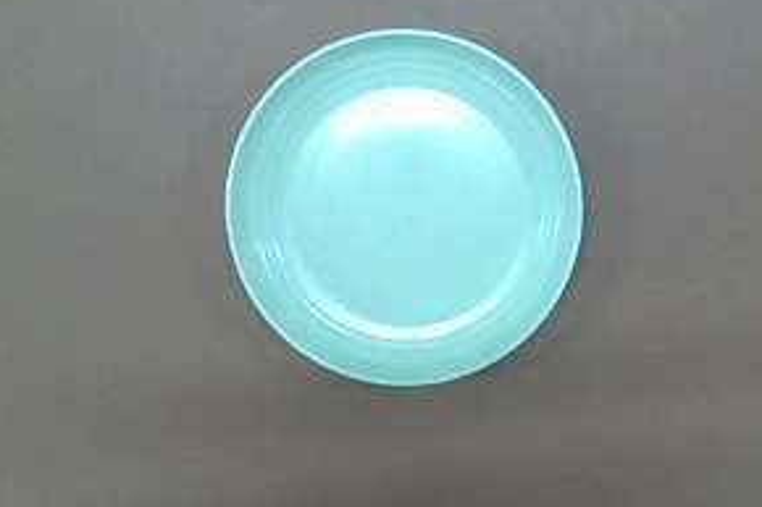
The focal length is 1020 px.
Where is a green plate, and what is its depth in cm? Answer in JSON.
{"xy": [405, 190], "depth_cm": 58.0}
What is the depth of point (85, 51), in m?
0.57
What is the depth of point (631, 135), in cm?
58.4
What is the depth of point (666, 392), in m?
0.60
